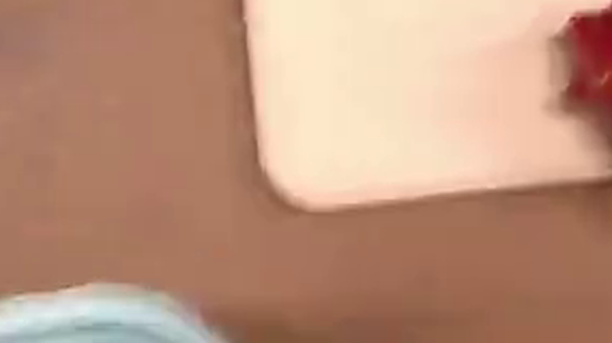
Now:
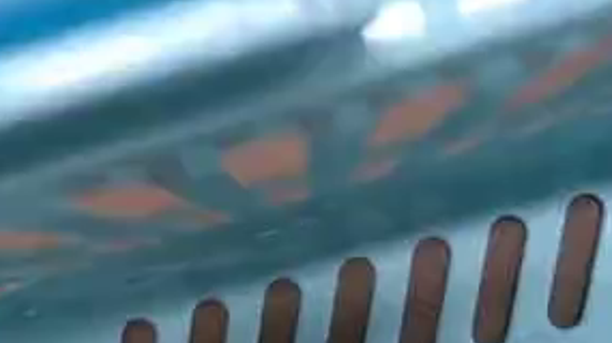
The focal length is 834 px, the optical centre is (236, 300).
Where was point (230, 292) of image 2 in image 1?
out of view
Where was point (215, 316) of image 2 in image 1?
out of view
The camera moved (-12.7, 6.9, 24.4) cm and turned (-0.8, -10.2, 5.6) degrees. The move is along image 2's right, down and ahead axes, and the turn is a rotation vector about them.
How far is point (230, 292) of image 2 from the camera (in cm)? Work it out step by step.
In image 1: out of view, so can't triangulate
Estimated depth ≈ 23.9 cm
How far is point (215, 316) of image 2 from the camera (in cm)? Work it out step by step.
In image 1: out of view, so can't triangulate
Estimated depth ≈ 24.0 cm
